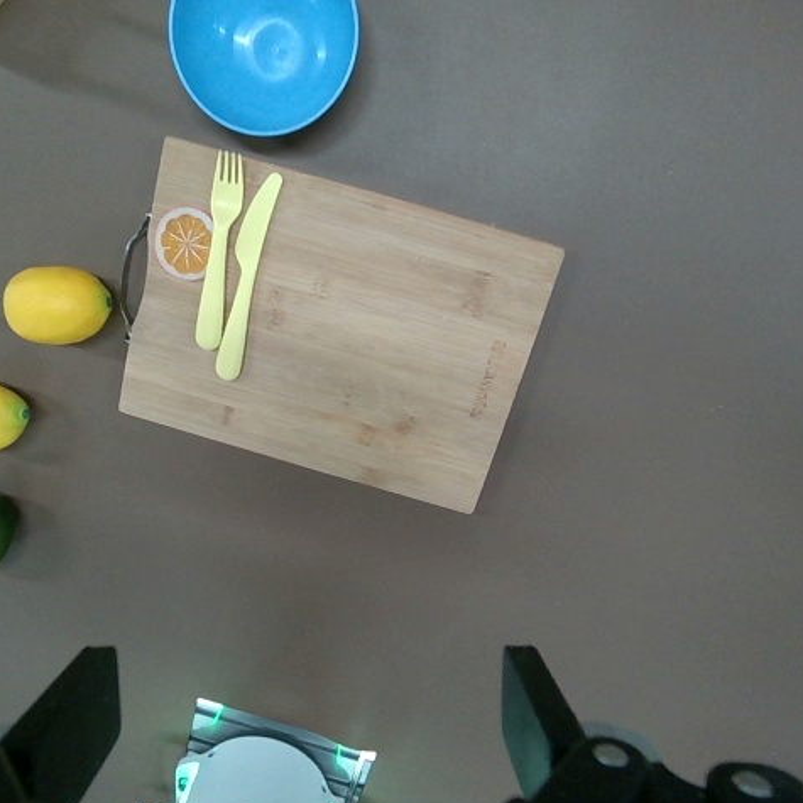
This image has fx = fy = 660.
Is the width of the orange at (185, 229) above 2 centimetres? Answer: yes
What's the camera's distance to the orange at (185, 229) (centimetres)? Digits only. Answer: 53.1
